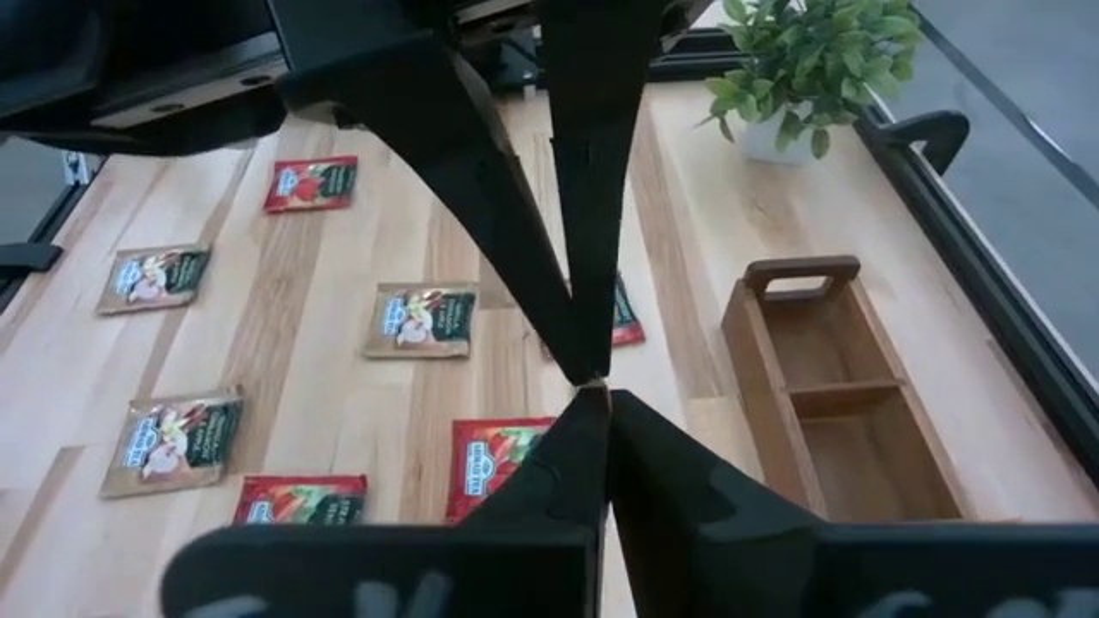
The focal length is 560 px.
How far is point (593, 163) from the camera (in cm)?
10.3
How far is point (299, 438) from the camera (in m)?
0.351
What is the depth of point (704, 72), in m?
0.589
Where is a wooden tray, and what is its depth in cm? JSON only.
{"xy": [852, 455], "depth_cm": 32.7}
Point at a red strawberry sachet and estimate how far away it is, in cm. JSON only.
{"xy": [321, 500], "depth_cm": 32.3}
